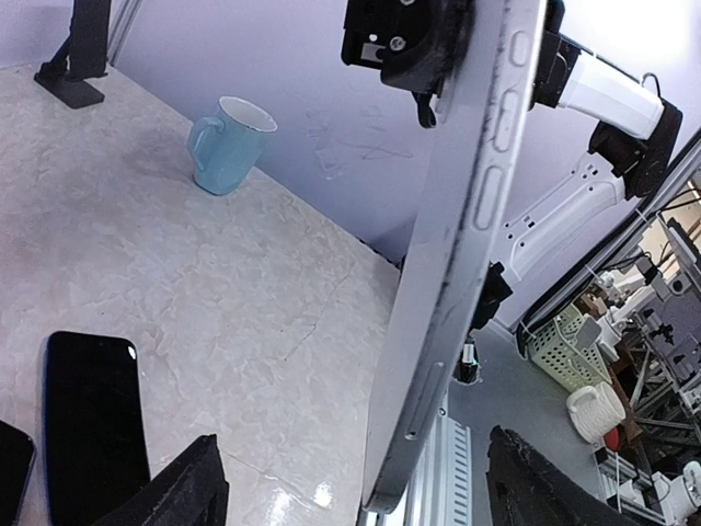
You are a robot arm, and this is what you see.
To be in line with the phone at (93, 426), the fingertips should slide 6.7 inches left.
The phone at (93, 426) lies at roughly 7.8 inches from the camera.
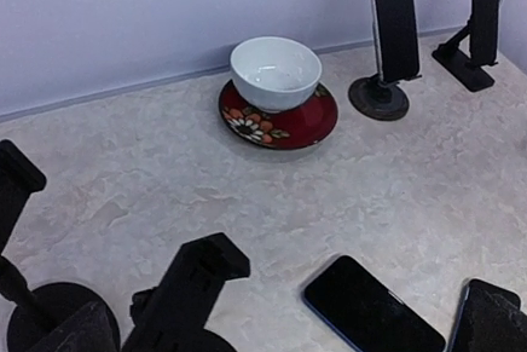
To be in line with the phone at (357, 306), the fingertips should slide 2.7 inches right.
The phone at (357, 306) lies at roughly 15.2 inches from the camera.
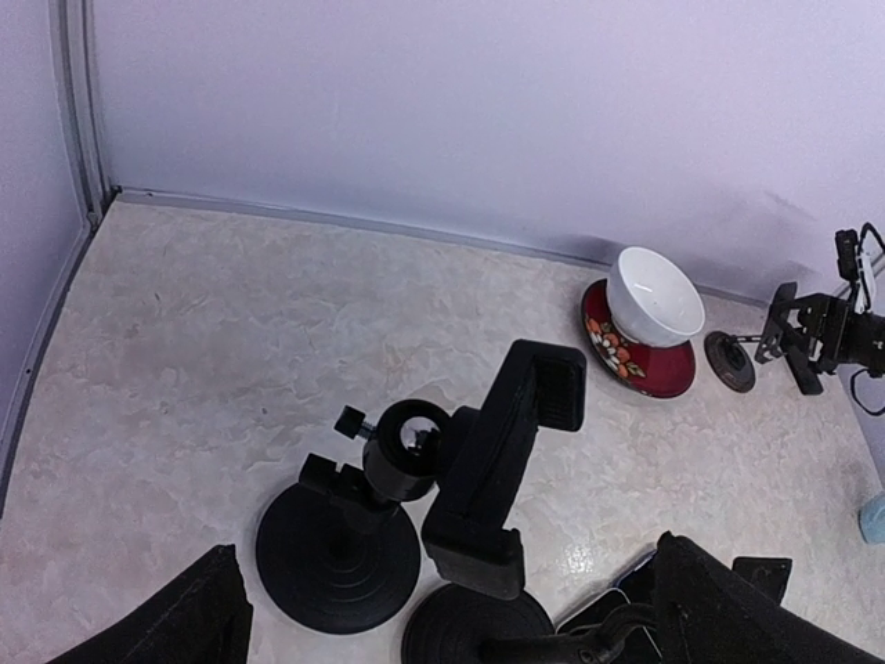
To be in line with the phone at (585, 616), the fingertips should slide 4.2 inches right.
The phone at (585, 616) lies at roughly 12.6 inches from the camera.
